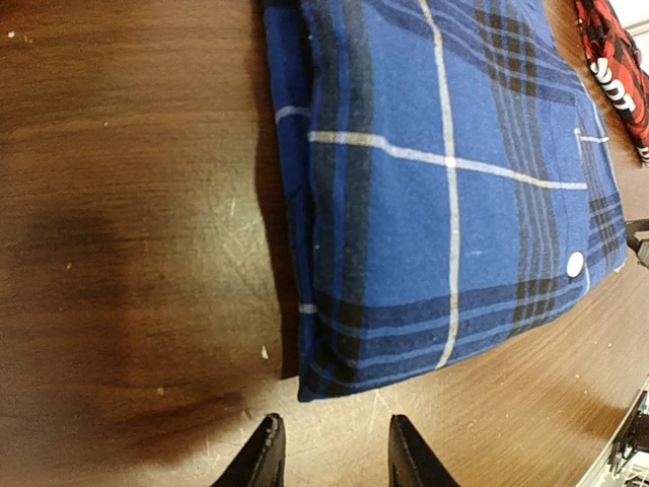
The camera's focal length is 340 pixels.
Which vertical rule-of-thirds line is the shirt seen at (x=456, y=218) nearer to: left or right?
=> Right.
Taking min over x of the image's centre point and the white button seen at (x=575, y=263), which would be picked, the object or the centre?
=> The centre.
